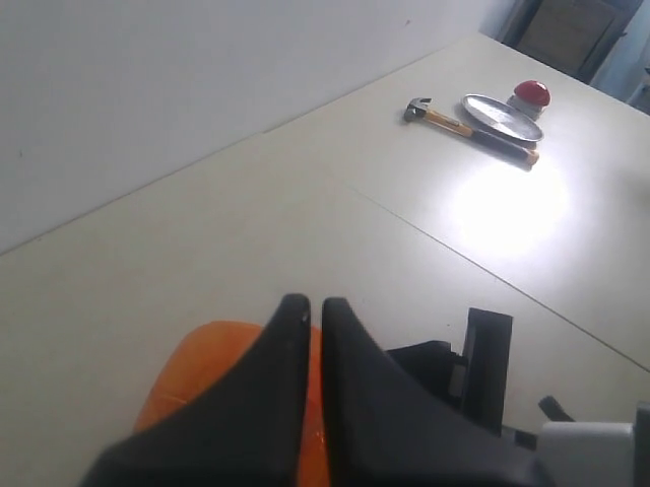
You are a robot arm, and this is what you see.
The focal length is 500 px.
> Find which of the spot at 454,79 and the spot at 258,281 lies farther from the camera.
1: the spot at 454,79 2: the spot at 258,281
1: the spot at 454,79
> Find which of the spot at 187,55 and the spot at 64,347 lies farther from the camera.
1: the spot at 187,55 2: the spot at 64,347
1: the spot at 187,55
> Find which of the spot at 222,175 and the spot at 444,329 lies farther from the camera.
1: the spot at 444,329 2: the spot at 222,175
2: the spot at 222,175
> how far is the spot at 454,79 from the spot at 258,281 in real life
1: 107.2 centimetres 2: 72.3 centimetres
2: 72.3 centimetres
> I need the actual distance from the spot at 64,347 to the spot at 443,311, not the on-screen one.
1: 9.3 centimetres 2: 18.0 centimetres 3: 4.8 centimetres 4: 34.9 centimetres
4: 34.9 centimetres
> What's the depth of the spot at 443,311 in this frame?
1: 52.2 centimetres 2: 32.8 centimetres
1: 52.2 centimetres
